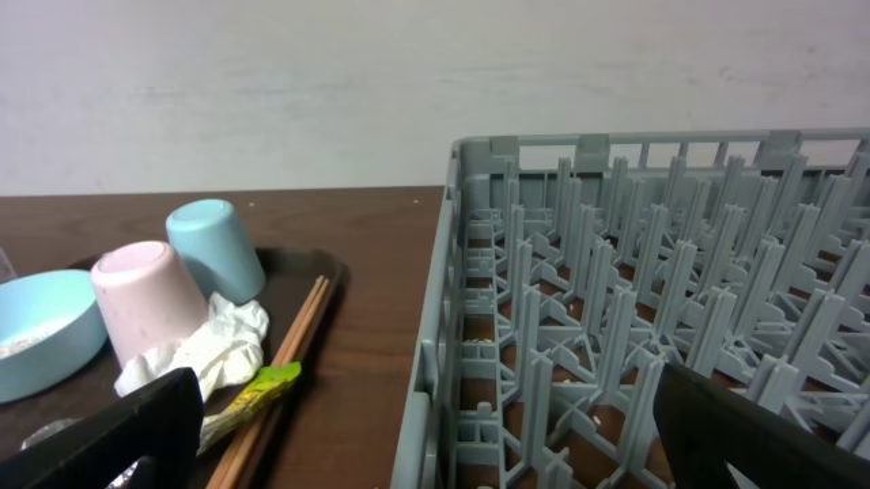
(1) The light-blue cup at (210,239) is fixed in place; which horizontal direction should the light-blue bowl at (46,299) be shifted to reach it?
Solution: Right.
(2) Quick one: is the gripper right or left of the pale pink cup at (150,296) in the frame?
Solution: Right.
